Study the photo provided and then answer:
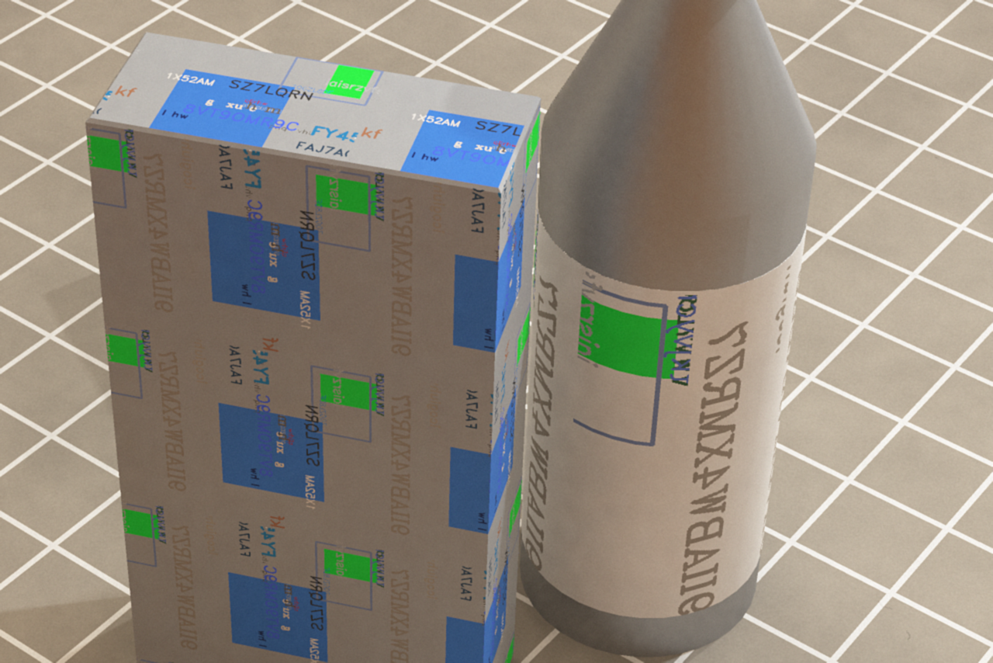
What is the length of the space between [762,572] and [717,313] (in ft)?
0.406

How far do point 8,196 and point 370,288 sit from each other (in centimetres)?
29.7

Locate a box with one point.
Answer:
[315,354]

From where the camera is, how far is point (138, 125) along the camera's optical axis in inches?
20.43

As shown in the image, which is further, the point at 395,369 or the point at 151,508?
the point at 151,508

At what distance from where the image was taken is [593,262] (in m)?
0.571

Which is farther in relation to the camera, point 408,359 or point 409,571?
point 409,571

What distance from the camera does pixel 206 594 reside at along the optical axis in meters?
0.605

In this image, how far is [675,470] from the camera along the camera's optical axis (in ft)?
1.981

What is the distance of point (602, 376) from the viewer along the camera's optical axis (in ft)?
1.935

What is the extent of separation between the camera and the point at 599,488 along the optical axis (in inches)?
24.11

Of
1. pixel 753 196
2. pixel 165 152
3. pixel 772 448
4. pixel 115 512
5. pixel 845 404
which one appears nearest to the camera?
pixel 165 152

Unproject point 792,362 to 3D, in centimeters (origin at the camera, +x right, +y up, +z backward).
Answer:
(9.0, -0.9, -74.2)

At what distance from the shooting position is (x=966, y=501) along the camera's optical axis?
0.697 m

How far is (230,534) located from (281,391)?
0.168 feet

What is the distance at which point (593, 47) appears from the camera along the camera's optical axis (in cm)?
56.5

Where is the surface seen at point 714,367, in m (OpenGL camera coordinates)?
(0.052, -0.009, -0.584)

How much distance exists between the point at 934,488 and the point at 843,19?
9.79 inches
